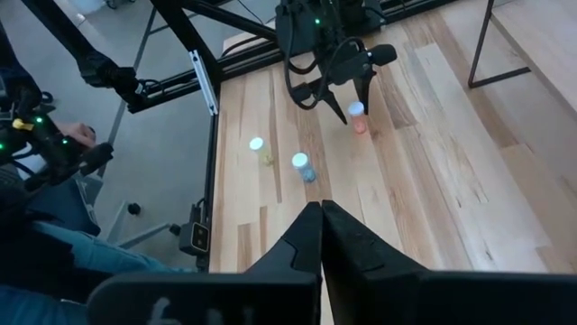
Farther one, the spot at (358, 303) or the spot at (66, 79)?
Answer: The spot at (66, 79)
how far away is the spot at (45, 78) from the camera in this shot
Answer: 365.5cm
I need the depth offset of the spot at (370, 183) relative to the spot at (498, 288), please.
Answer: 45.8cm
